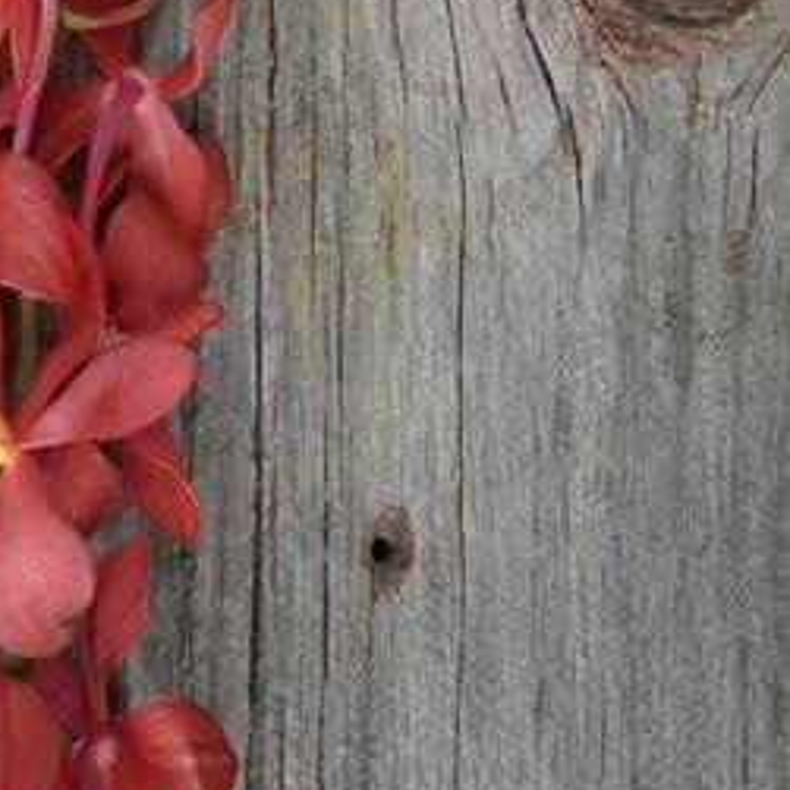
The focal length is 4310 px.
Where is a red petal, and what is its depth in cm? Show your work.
Location: (26, 571)
Edge pixels: (17, 461), (33, 656)
Size in pixels = sqrt((33 - 17)^2 + (656 - 461)^2) = 196 px
True size: about 2.6 cm
Distance from the camera = focal length * true size / size in pixels = 4310 * 2.6 / 196 = 57.2 cm
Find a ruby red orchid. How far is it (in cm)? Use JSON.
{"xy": [20, 382], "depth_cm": 59.2}
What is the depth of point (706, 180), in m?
0.63
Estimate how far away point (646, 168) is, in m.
0.63
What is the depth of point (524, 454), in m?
0.63
